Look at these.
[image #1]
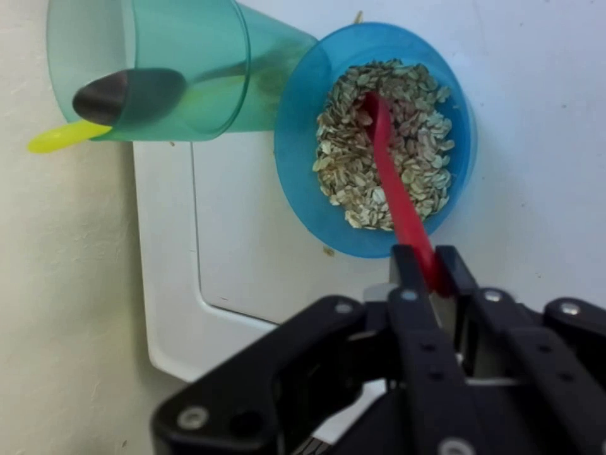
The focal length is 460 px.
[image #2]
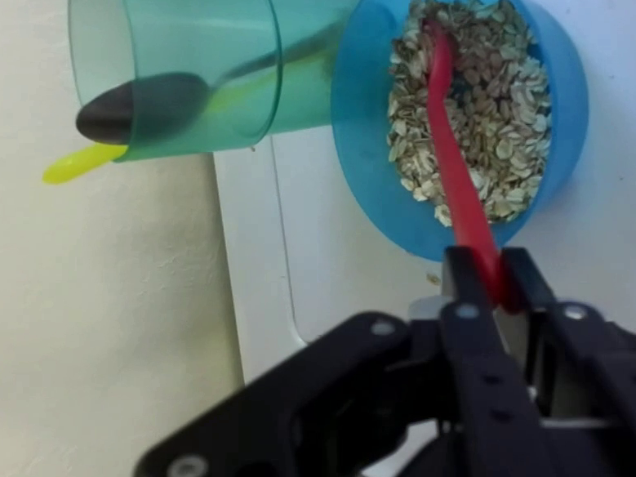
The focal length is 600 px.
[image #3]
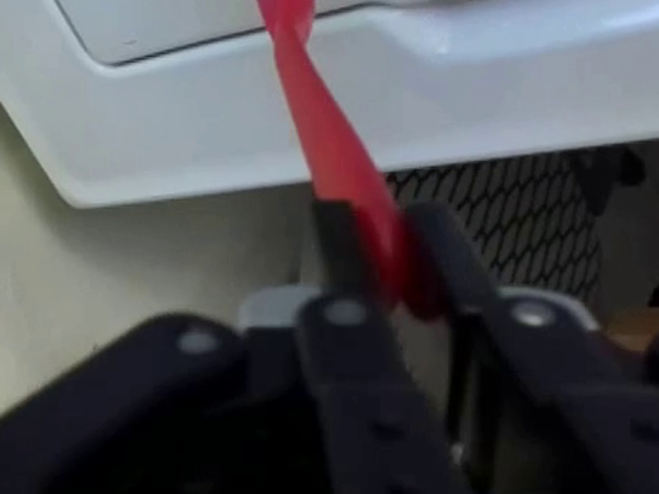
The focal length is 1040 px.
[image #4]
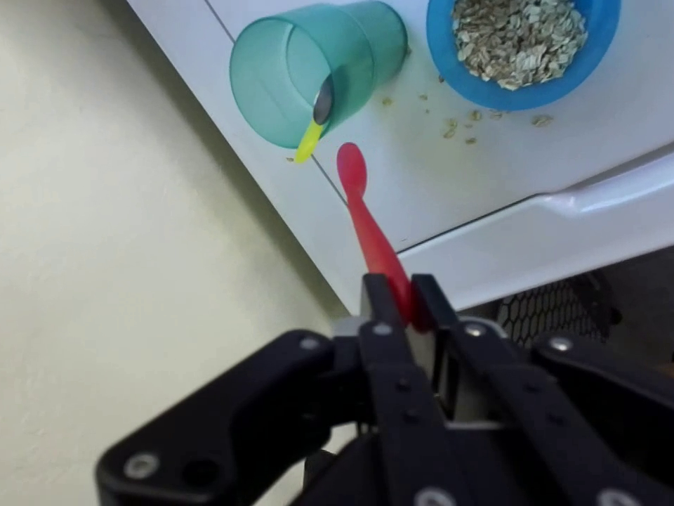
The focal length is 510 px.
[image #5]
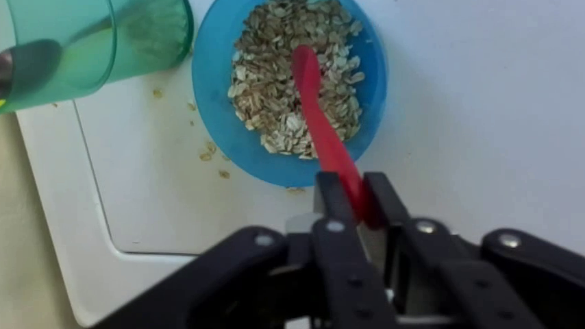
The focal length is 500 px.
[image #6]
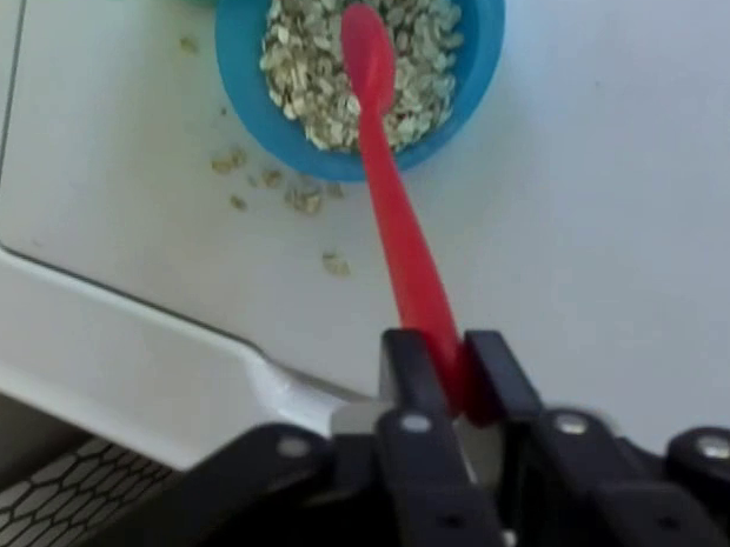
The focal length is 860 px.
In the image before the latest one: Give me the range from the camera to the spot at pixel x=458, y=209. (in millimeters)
Its depth is about 303 millimetres.
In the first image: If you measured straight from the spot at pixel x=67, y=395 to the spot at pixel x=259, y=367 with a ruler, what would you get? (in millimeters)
Somewhere around 497 millimetres.
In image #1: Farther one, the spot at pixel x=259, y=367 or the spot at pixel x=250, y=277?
It would be the spot at pixel x=250, y=277.
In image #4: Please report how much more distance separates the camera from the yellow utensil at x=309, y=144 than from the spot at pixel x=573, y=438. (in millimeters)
Around 243 millimetres deeper.
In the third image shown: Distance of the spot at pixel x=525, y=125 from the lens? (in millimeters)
Roughly 441 millimetres.
